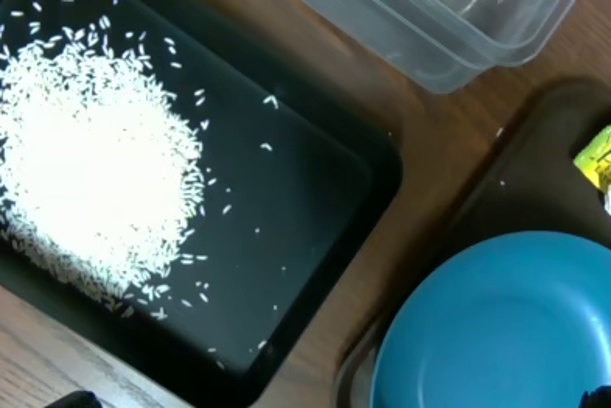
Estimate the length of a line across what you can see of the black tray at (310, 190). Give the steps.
Physical size ~ 20.6 cm
Edge pixels: (17, 294), (199, 4)
Size in pixels = sqrt((199 - 17)**2 + (294 - 4)**2) = 342 px
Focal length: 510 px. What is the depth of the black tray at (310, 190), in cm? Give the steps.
Distance = focal length * physical size / size in pixels = 510 * 20.6 / 342 = 30.7 cm
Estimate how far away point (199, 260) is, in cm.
31.3
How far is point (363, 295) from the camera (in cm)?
33.0
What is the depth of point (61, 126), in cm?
30.4
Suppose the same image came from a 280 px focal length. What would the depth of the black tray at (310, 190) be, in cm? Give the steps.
Distance = focal length * physical size / size in pixels = 280 * 20.6 / 342 = 16.9 cm
